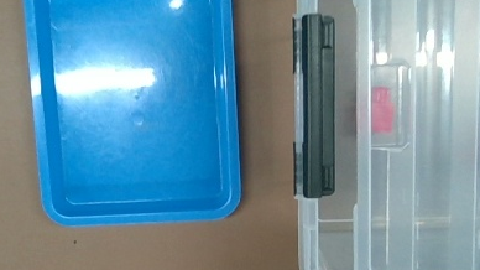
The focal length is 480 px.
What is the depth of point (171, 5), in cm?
62.6
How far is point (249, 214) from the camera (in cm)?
65.7
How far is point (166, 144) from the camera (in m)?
0.648
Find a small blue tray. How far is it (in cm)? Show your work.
Location: (129, 40)
Edges: (32, 97), (234, 87)
Apparent size = sqrt((234 - 32)^2 + (97 - 87)^2) = 202 px
True size ≈ 26.4 cm
Depth = focal length * true size / apparent size = 480 * 26.4 / 202 = 62.7 cm
